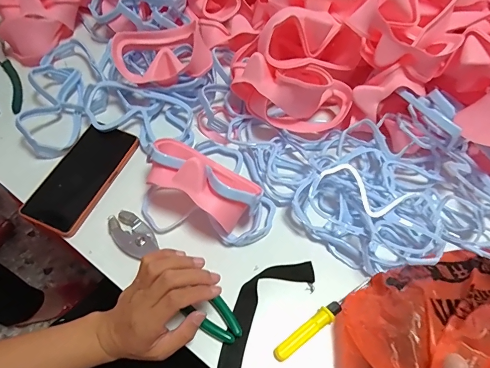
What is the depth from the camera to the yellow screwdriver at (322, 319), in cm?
38.4
